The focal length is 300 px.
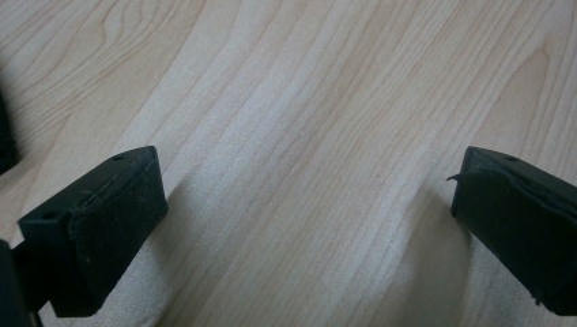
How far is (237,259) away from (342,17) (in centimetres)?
10.7

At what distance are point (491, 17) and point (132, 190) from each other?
0.157m

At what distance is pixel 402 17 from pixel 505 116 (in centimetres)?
5.9

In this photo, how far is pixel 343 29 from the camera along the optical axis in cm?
12.5

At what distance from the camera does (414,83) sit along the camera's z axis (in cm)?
11.4

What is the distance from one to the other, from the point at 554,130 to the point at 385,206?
72mm

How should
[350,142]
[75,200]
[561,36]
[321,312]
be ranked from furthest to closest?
1. [561,36]
2. [350,142]
3. [321,312]
4. [75,200]

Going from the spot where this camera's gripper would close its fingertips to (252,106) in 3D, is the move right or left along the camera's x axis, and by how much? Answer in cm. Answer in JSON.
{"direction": "left", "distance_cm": 2.3}

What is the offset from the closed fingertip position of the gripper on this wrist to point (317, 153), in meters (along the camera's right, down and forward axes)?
(0.000, -0.006, -0.009)

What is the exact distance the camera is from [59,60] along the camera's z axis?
0.118 meters

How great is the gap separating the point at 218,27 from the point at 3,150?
88 millimetres

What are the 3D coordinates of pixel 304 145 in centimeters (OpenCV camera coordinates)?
(0.5, -0.7, 10.4)

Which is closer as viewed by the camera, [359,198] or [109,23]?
[359,198]

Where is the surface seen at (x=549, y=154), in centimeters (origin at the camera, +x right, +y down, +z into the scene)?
(9.2, -0.3, 10.3)

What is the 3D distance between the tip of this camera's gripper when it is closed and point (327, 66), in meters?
0.041

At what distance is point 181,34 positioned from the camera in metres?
0.123

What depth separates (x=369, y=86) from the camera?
11.4cm

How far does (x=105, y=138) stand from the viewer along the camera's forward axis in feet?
0.343

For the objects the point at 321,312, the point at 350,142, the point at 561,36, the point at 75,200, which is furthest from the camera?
the point at 561,36

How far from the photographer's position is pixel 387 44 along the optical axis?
122 mm

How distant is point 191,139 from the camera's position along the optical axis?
0.104m

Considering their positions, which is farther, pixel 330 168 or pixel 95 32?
pixel 95 32

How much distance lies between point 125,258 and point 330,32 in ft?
0.362

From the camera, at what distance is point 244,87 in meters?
0.113

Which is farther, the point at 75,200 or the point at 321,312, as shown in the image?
the point at 321,312

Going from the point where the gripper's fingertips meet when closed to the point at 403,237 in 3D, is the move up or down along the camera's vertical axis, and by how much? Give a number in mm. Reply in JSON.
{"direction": "down", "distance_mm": 21}

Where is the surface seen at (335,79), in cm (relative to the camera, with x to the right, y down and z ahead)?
(1.8, -3.3, 11.5)
